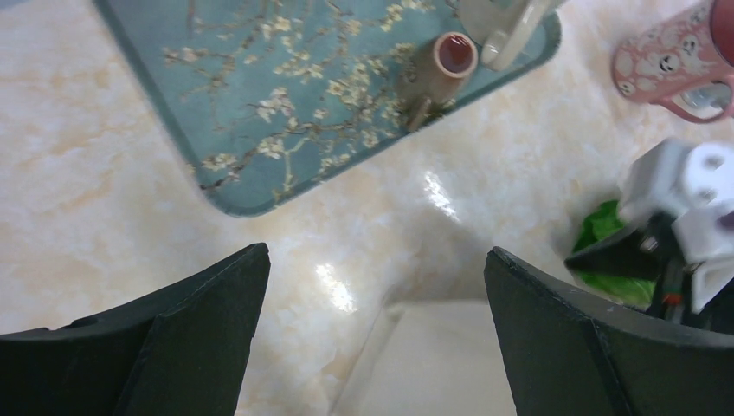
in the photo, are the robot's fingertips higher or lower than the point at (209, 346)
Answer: higher
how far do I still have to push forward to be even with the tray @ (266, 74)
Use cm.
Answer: about 27.1 cm
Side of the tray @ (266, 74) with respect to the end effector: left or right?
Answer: left
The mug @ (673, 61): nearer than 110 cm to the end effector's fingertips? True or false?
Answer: true
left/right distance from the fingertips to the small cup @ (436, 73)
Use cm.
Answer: 5.7 cm right
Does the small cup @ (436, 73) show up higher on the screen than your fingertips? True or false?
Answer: true
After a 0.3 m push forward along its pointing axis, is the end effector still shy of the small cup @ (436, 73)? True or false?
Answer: false
